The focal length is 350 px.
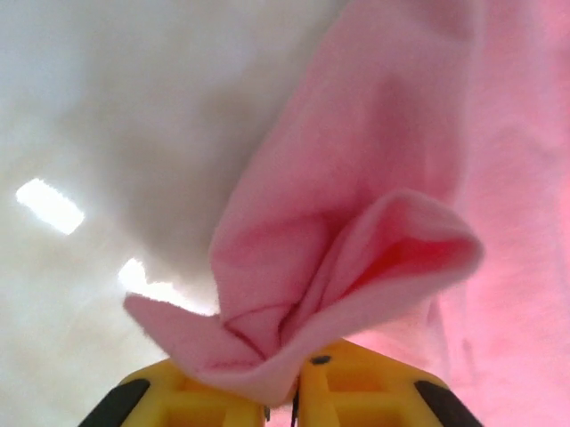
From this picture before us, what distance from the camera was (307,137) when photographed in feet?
0.315

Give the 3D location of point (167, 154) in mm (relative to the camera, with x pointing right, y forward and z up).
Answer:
(-30, 96, 17)

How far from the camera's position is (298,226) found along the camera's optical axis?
9.9cm

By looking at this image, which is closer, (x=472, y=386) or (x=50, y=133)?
(x=50, y=133)

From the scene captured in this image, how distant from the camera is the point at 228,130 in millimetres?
97

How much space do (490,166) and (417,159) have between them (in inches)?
1.21

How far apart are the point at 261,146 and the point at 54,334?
0.086 metres

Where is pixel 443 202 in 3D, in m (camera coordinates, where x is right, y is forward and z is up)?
(0.052, 0.111, 0.004)

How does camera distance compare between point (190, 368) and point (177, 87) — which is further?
point (177, 87)

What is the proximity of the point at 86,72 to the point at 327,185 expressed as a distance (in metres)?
0.068

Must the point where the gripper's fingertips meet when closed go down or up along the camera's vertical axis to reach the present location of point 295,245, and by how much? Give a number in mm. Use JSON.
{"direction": "up", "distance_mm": 26}

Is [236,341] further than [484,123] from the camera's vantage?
No

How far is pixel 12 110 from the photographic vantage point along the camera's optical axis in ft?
0.281

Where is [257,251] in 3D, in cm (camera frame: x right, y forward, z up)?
(-0.6, 9.6, -0.9)

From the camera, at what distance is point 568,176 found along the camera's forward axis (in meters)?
0.121

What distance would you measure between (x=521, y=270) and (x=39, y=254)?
163 millimetres

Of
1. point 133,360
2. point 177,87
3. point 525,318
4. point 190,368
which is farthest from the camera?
point 525,318

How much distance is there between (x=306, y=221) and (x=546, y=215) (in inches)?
3.61

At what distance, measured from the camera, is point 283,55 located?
0.304ft

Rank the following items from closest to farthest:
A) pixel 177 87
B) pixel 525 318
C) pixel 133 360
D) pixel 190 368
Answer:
pixel 190 368 → pixel 177 87 → pixel 133 360 → pixel 525 318

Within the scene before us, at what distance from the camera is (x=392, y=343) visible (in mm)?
122

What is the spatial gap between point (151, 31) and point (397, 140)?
0.073m

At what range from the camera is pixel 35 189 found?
0.093m

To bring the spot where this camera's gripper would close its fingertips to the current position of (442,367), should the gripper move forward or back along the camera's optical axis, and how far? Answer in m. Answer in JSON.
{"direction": "forward", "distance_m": 0.039}

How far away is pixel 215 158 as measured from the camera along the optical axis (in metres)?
0.099

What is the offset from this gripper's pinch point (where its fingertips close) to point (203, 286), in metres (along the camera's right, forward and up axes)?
(-0.025, 0.017, 0.012)

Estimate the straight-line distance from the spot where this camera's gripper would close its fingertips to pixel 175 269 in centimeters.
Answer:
4.0
